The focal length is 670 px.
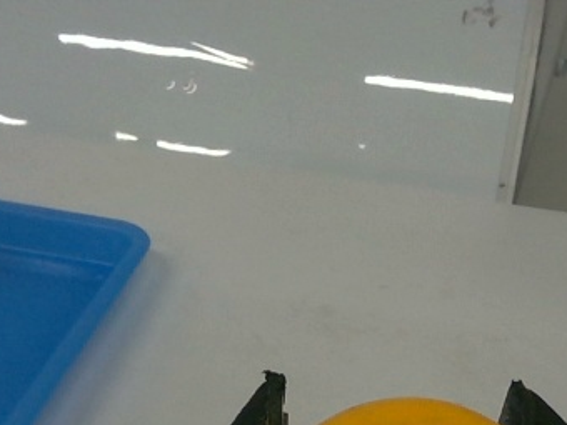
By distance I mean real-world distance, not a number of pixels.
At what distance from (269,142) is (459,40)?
233 millimetres

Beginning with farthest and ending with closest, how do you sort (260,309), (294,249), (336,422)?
(294,249), (260,309), (336,422)

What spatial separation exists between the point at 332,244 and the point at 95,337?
9.08 inches

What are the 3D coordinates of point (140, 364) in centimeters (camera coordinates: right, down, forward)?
(-9.2, 10.0, 44.2)

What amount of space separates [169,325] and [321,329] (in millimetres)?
109

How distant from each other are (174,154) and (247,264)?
9.15 inches

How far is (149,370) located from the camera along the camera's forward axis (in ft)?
1.430

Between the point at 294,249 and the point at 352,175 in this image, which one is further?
the point at 352,175

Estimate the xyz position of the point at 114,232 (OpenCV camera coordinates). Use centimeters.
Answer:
(-12.9, 1.6, 52.7)

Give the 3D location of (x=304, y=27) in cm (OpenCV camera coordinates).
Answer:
(2.4, -19.8, 73.7)

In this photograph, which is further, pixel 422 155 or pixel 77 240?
pixel 422 155

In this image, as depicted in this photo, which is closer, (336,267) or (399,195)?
(336,267)

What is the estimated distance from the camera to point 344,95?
0.739 meters

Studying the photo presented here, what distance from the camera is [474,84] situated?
726mm

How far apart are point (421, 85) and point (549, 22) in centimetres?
15.0

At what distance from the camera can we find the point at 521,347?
0.494 meters

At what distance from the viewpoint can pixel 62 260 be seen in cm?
53.4

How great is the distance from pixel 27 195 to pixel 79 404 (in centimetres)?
27.9

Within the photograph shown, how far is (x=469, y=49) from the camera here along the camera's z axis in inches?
28.53

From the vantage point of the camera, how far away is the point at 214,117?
754 mm

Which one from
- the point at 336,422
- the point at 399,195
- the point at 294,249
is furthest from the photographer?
the point at 399,195

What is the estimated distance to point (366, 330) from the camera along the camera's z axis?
1.633ft

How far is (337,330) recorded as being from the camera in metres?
0.495
